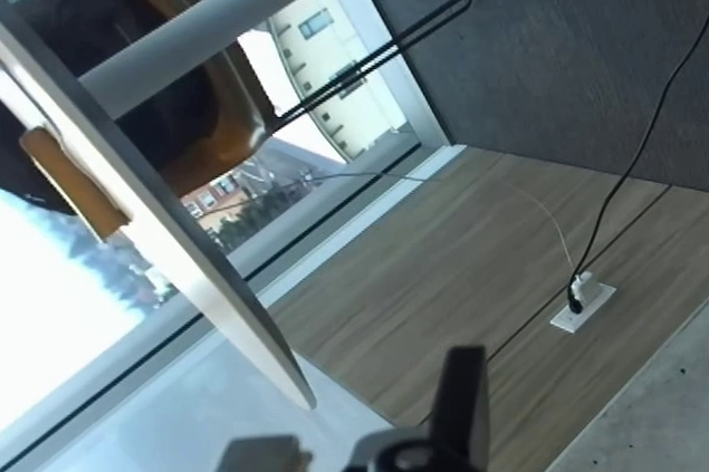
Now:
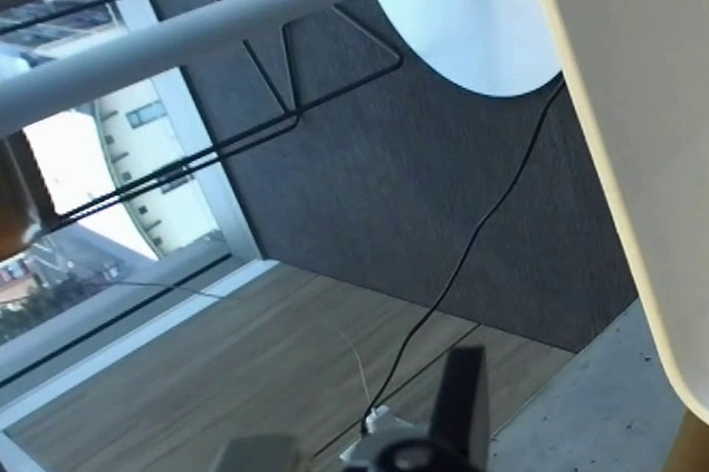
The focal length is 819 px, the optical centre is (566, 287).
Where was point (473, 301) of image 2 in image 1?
[663, 163]
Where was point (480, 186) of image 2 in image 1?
[662, 40]
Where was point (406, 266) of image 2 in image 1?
[591, 134]
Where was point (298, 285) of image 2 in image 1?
[489, 164]
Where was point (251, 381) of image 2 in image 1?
[458, 259]
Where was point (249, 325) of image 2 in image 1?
[448, 208]
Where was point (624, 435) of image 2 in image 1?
out of view
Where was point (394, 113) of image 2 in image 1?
out of view
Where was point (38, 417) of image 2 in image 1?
[282, 306]
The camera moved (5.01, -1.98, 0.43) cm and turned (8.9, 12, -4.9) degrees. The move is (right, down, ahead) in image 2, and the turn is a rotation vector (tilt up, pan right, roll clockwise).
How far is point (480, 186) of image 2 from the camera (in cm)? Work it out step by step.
In image 1: (662, 40)
Lens distortion: small
Corrected for the turn = (662, 40) rotated by (-8.9, -12, 4.9) degrees = (504, 176)
Shift in x = 504 − 480 = 24 px
Pixels from centre = 504 − 566 = -62 px
Depth = (focal length × move right − pixels from centre × move ahead) ÷ shift = (819 × 5.01 − (-62) × 0.43) ÷ 24 = (4103.19 − (-26.66)) ÷ 24 = 4129.85 ÷ 24 = 172.1 cm
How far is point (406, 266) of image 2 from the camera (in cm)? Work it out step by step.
In image 1: (591, 134)
Lens distortion: small
Corrected for the turn = (591, 134) rotated by (-8.9, -12, 4.9) degrees = (426, 257)
Shift in x = 426 − 406 = 20 px
Pixels from centre = 426 − 566 = -140 px
Depth = (focal length × move right − pixels from centre × move ahead) ÷ shift = (819 × 5.01 − (-140) × 0.43) ÷ 20 = (4103.19 − (-60.2)) ÷ 20 = 4163.39 ÷ 20 = 208.2 cm
